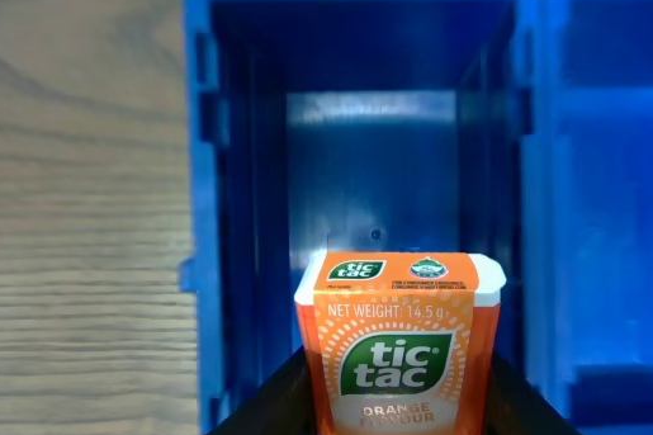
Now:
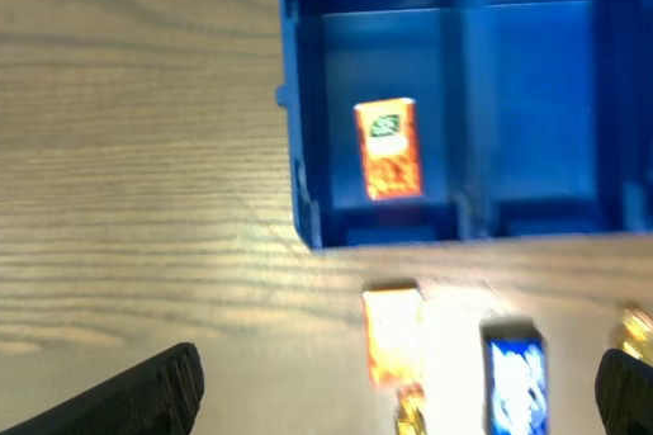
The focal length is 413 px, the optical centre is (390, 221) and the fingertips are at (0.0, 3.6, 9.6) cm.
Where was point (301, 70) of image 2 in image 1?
[226, 230]
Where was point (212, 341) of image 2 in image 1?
out of view
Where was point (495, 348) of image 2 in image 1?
out of view
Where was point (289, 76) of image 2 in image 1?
[204, 244]
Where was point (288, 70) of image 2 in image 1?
[201, 234]
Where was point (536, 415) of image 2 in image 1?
out of view
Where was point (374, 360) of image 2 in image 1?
out of view
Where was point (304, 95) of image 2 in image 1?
[233, 274]
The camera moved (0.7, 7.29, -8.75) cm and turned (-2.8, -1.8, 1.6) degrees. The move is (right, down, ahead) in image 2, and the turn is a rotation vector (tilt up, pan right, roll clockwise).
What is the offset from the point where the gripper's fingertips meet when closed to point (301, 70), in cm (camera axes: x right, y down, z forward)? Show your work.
In image 1: (226, 230)
Lens distortion: small
Corrected for the turn = (226, 230) rotated by (2.8, 1.8, -1.6) degrees = (241, 214)
Disparity in y = 214 - 70 = 144 px
Pixels from centre = 214 - 221 = -7 px
Depth = (focal length * move down - pixels from centre * move ahead) / disparity = (413 * 7.29 - (-7) * (-8.75)) / 144 = (3010.77 - 61.25) / 144 = 2949.52 / 144 = 20.5 cm
Right of the camera = (x - centre x) * depth / focal length = (301 - 390) * 20.5 / 413 = -4.4 cm
Down from the camera = (y - centre y) * depth / focal length = (70 - 221) * 20.5 / 413 = -7.5 cm
From the fingertips = (right, down, depth) - fingertips = (-4.4, -7.5, 20.5) - (0.0, 3.6, 9.6) = (-4.4, -11.1, 10.9) cm
If I closed now, would that point be between the fingertips? no
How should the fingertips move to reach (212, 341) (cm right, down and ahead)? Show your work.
In image 1: out of view, so can't triangulate
Depth ≈ 29.4 cm
Right of the camera = (x - centre x) * depth / focal length = (212 - 390) * 29.4 / 413 = -12.7 cm
Down from the camera = (y - centre y) * depth / focal length = (341 - 221) * 29.4 / 413 = 8.5 cm
From the fingertips = (right, down, depth) - fingertips = (-12.7, 8.5, 29.4) - (0.0, 3.6, 9.6) = (-12.7, 4.9, 19.8) cm
If I closed now, would that point be between the fingertips? no
